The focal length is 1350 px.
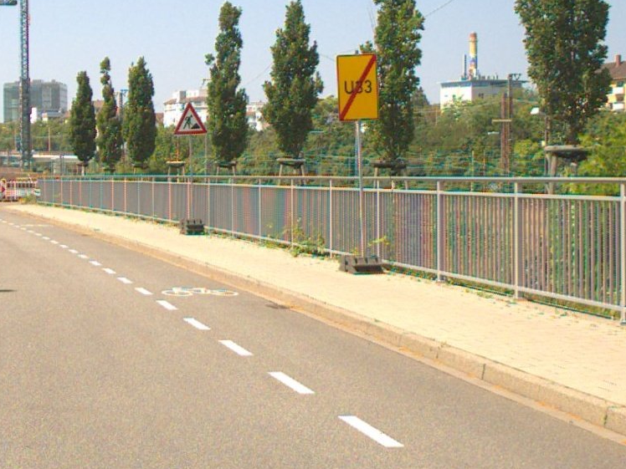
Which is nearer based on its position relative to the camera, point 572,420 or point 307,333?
point 572,420

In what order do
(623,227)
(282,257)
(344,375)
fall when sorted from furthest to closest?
(282,257) → (623,227) → (344,375)

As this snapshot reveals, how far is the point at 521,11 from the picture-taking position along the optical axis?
17600mm

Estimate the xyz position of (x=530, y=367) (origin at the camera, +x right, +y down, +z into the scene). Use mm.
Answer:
(1584, 930, 10236)

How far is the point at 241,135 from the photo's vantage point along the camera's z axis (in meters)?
38.0

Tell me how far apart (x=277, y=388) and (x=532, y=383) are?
1.82 metres

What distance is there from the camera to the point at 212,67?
31444 millimetres

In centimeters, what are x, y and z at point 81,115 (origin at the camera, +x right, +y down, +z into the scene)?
(-1121, -549, 6485)

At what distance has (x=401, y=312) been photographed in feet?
46.5

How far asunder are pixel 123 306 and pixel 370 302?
288cm

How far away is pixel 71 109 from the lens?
64.6 metres

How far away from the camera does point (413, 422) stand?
8.48 meters

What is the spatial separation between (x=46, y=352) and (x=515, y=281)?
20.7 ft

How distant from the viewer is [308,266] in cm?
1974

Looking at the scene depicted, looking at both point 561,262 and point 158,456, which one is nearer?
point 158,456

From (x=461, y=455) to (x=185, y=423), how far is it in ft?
5.70

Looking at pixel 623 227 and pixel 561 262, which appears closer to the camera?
pixel 623 227

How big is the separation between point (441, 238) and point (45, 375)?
876 centimetres

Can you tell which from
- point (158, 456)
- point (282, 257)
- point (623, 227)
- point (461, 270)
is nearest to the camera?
point (158, 456)

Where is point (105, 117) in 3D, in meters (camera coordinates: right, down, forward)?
(-8.92, -4.81, 57.75)

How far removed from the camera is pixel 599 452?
7878mm

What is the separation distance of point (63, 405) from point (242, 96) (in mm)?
29220

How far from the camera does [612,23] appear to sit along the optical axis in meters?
17.3
